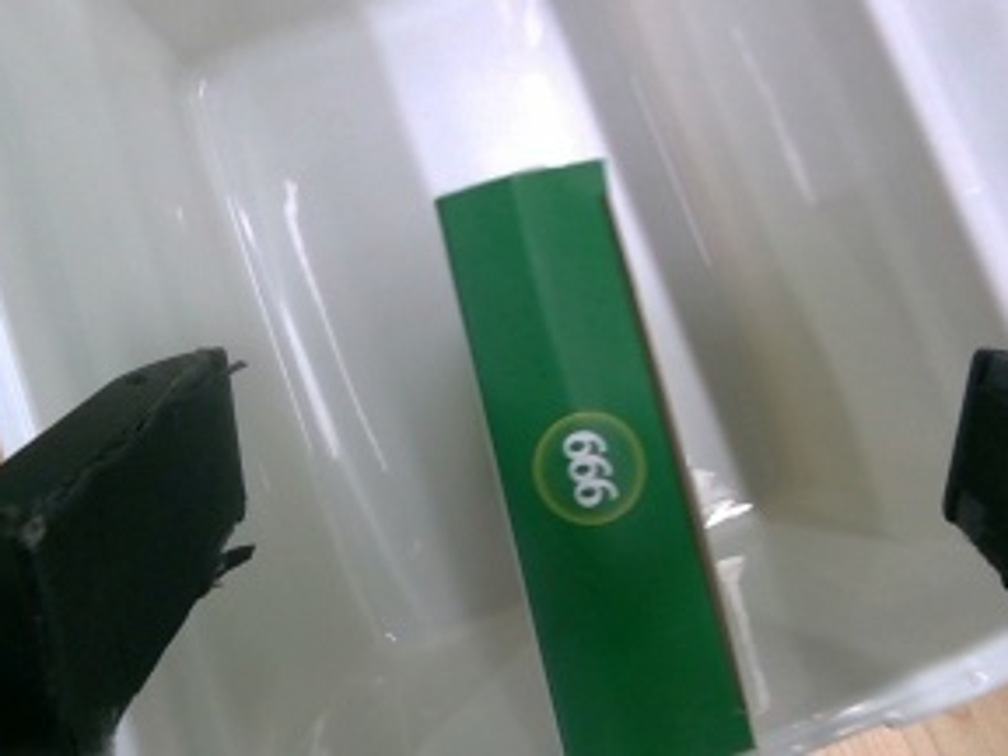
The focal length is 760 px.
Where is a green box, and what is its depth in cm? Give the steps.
Position in the image: (631, 638)
Edge pixels: (504, 495), (678, 451)
Span in the image = √((678 − 504)² + (495 − 451)²) = 179 px
Real span ≈ 2.7 cm
Distance = focal length × real span ÷ span in the image = 760 × 2.7 ÷ 179 = 11.5 cm
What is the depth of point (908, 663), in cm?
14.1
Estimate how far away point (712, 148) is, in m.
0.250
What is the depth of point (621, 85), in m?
0.267
